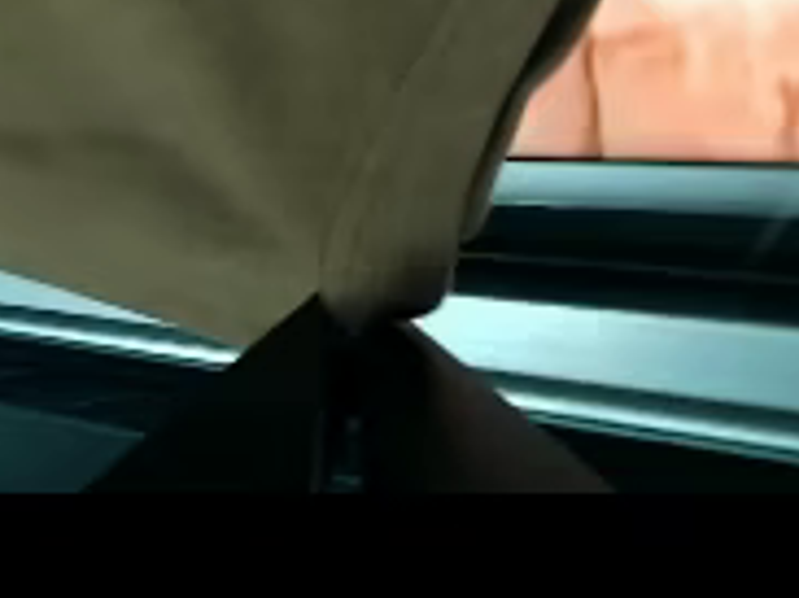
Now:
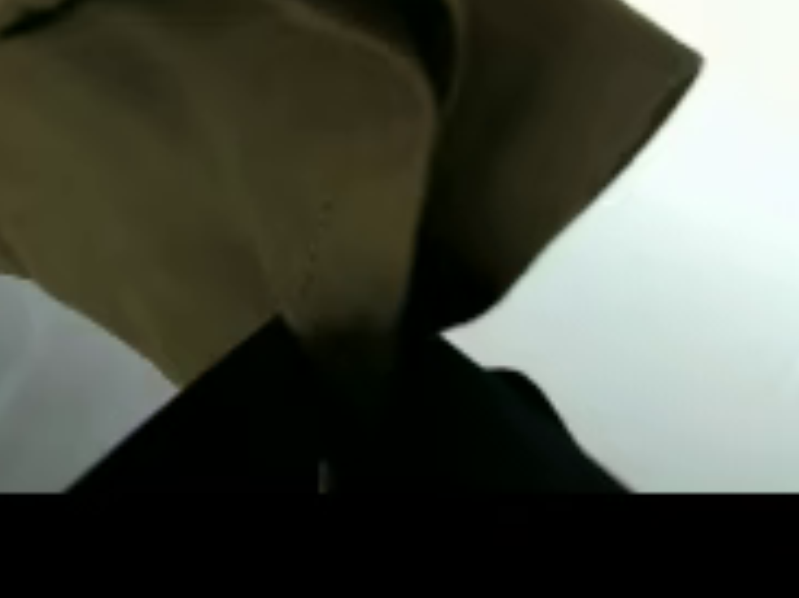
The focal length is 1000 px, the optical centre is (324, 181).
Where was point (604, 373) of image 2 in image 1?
out of view
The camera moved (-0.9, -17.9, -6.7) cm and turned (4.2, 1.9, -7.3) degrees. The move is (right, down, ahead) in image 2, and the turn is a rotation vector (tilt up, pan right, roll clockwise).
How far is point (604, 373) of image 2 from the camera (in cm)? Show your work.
Match in image 1: out of view, so can't triangulate
Depth by eye ≈ 28.0 cm
